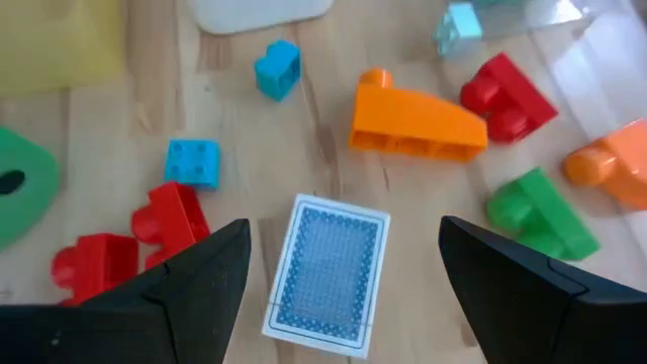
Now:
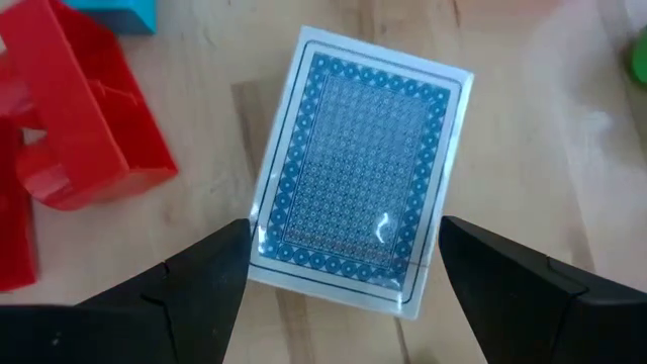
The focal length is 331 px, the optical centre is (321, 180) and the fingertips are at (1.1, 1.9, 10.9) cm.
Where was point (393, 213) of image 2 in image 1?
[350, 295]
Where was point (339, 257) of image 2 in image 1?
[320, 321]
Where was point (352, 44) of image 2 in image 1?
[324, 202]
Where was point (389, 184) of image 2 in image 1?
[346, 278]
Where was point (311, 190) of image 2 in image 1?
[304, 283]
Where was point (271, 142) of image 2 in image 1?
[282, 256]
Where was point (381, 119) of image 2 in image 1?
[341, 242]
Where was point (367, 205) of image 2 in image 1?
[335, 291]
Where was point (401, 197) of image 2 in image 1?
[354, 285]
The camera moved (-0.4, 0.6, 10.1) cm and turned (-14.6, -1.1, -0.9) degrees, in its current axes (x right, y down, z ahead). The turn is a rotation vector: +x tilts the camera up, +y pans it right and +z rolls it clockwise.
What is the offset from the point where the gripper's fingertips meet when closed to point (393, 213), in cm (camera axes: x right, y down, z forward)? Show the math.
Same point in image 1: (350, 295)
Lens distortion: small
Without the rotation = (350, 295) rotated by (14.6, 1.1, 0.9) degrees = (354, 207)
Parallax in x = 354 - 393 = -39 px
Pixels from centre = 354 - 321 = 33 px
Depth = (focal length * move right - pixels from centre * move ahead) / parallax = (331 * (-0.4) - 33 * 10.1) / (-39) = (-132.4 - 333.3) / (-39) = -465.7 / (-39) = 11.9 cm
Right of the camera = (x - centre x) * depth / focal length = (393 - 321) * 11.9 / 331 = 2.6 cm
Down from the camera = (y - centre y) * depth / focal length = (213 - 180) * 11.9 / 331 = 1.2 cm
Offset = (right, down, depth) - fingertips = (2.6, 1.2, 11.9) - (1.1, 1.9, 10.9) = (1.5, -0.7, 1.0) cm
If I closed now, would that point be between the fingertips? maybe
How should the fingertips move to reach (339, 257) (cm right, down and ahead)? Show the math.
Same point in image 1: (320, 321)
Lens distortion: small
Without the rotation = (320, 321) rotated by (14.6, 1.1, 0.9) degrees = (325, 229)
Parallax in y = 229 - 257 = -28 px
Pixels from centre = 229 - 180 = 49 px
Depth = (focal length * move down - pixels from centre * move ahead) / parallax = (331 * 0.6 - 49 * 10.1) / (-28) = (198.6 - 494.9) / (-28) = -296.3 / (-28) = 10.6 cm
Right of the camera = (x - centre x) * depth / focal length = (339 - 321) * 10.6 / 331 = 0.6 cm
Down from the camera = (y - centre y) * depth / focal length = (257 - 180) * 10.6 / 331 = 2.5 cm
Offset = (right, down, depth) - fingertips = (0.6, 2.5, 10.6) - (1.1, 1.9, 10.9) = (-0.5, 0.6, -0.3) cm
If I closed now, would that point be between the fingertips? yes
